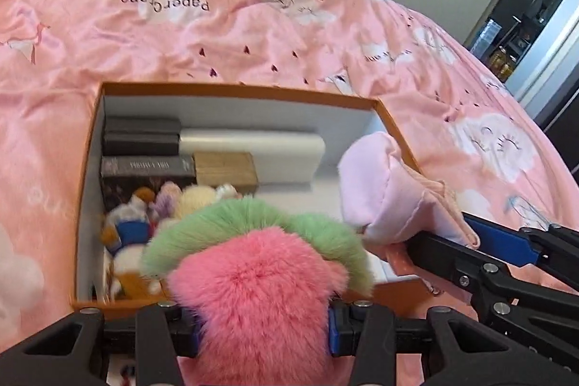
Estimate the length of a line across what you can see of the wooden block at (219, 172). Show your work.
Actual size ≈ 5.9 cm
Endpoints: (195, 172), (256, 173)
Apparent size = √((256 − 195)² + (173 − 172)²) = 61 px
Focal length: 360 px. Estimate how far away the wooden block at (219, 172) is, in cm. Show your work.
Distance = focal length × actual size ÷ apparent size = 360 × 5.9 ÷ 61 = 34.8 cm
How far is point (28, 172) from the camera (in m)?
0.26
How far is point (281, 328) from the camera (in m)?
0.10
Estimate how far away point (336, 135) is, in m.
0.42
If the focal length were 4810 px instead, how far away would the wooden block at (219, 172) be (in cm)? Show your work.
Distance = focal length × actual size ÷ apparent size = 4810 × 5.9 ÷ 61 = 465.2 cm
